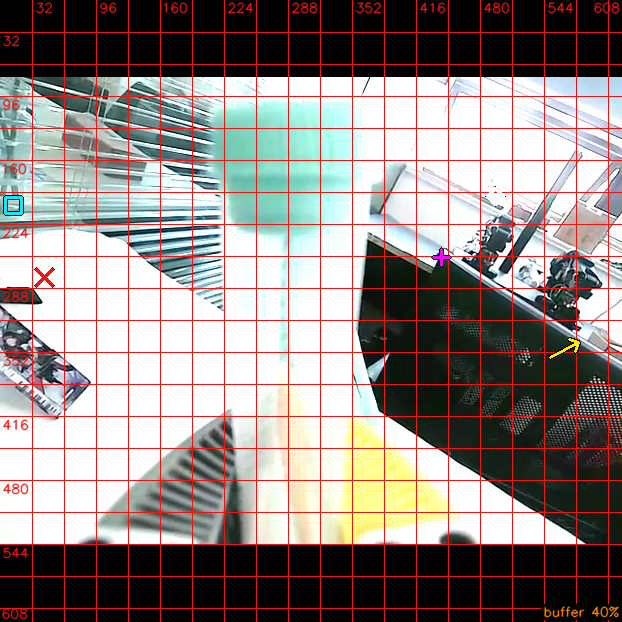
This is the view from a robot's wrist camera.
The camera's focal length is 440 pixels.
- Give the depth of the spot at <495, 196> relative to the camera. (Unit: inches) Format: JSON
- {"estimate_in": 78.8}
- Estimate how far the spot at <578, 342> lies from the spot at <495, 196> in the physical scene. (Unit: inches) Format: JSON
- {"estimate_in": 65.0}
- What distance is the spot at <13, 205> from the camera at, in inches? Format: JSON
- {"estimate_in": 21.8}
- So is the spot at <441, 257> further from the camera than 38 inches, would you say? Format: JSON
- {"estimate": false}
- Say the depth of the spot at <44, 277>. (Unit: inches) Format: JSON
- {"estimate_in": 20.0}
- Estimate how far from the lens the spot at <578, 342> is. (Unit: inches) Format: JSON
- {"estimate_in": 21.1}
